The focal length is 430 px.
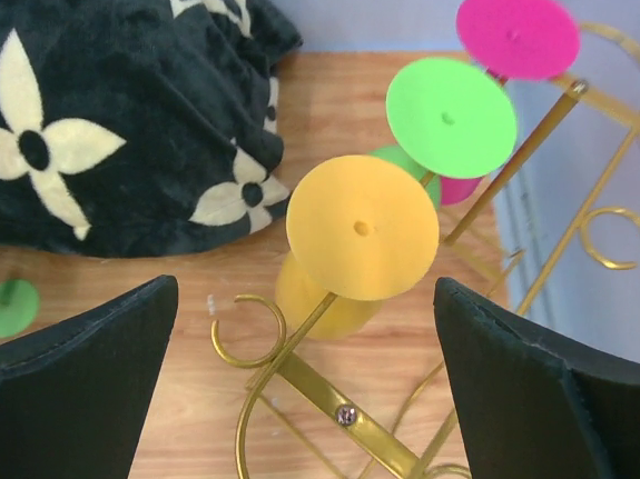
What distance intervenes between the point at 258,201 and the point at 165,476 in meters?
0.323

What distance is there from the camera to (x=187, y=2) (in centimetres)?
44.2

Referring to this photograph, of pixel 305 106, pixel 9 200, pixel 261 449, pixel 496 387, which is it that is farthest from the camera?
pixel 305 106

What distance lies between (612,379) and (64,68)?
0.454 meters

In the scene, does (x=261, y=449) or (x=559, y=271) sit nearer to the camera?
(x=261, y=449)

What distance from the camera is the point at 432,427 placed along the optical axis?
494mm

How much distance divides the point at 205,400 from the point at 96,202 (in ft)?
0.843

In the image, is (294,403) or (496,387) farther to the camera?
(294,403)

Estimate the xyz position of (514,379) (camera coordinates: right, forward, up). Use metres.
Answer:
(0.040, 0.088, -0.029)

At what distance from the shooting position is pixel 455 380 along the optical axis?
5.01 inches

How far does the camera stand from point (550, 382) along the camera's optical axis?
7.5cm

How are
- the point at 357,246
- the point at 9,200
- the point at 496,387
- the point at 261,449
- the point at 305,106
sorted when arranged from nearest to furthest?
1. the point at 496,387
2. the point at 357,246
3. the point at 9,200
4. the point at 261,449
5. the point at 305,106

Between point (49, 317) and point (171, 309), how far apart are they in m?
0.502

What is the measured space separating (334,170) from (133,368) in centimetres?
13.6

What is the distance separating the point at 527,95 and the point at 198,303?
22.70 inches

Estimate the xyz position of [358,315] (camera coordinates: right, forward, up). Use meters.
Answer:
(0.027, 0.305, -0.053)

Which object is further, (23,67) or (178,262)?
(178,262)

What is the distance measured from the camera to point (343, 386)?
512 mm

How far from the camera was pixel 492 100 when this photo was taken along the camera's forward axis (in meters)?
0.239

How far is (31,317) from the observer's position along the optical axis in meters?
0.548

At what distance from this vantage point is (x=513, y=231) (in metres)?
0.587

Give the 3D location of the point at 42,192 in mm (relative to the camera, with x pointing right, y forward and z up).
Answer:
(-265, 412, 45)

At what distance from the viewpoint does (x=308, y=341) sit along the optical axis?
1.744 ft
